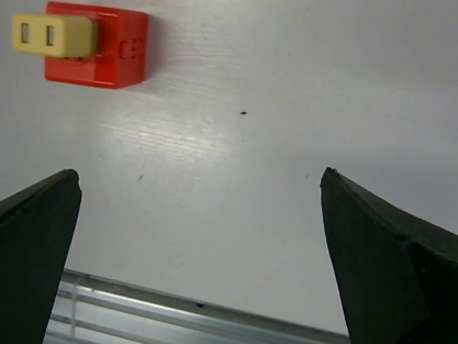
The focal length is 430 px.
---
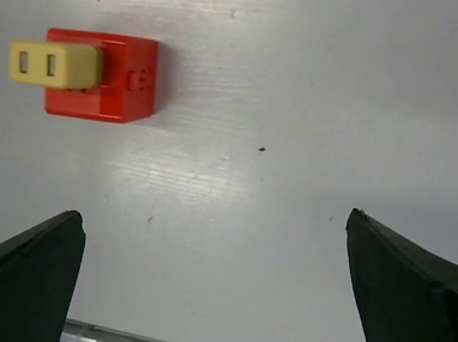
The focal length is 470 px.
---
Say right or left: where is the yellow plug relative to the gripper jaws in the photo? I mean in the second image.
left
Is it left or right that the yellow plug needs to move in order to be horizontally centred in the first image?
right
